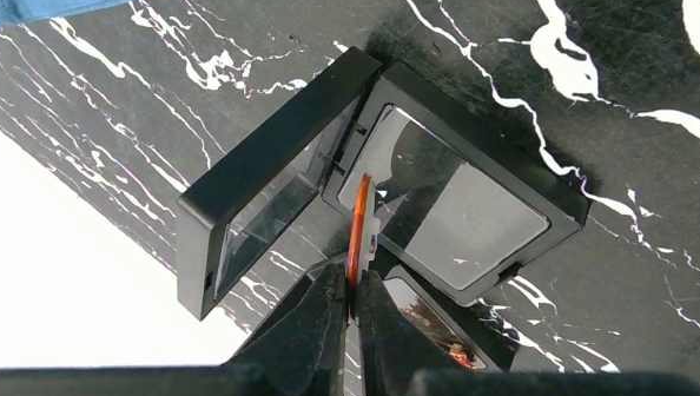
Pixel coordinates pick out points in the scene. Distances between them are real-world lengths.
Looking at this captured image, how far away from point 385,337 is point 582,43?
7.7cm

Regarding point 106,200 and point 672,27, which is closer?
point 672,27

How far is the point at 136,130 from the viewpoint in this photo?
0.886 feet

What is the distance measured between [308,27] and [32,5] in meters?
0.158

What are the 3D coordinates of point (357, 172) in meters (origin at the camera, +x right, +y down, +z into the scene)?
(0.003, -0.008, 0.174)

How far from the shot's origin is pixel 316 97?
13.1 cm

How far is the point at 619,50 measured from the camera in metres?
0.109

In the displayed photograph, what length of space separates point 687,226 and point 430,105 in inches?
2.87

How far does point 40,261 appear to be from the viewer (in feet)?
1.365

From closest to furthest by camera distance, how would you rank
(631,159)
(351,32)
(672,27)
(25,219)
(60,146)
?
(672,27)
(631,159)
(351,32)
(60,146)
(25,219)

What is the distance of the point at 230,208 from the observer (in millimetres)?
108

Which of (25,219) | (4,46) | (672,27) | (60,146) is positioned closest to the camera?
(672,27)

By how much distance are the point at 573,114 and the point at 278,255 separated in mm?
183

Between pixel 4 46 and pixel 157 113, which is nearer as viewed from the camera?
pixel 157 113

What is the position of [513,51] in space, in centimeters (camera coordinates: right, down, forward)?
(3.9, -3.5, 12.3)

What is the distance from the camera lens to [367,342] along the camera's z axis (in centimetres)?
8.9

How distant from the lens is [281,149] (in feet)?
0.392

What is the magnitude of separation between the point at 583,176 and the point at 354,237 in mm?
64

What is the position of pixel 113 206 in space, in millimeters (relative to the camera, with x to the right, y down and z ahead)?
(-175, 7, 380)

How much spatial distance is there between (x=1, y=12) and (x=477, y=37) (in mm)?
225

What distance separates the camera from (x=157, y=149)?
0.887 feet

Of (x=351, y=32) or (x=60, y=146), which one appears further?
(x=60, y=146)

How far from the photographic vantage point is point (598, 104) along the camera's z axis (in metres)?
0.119
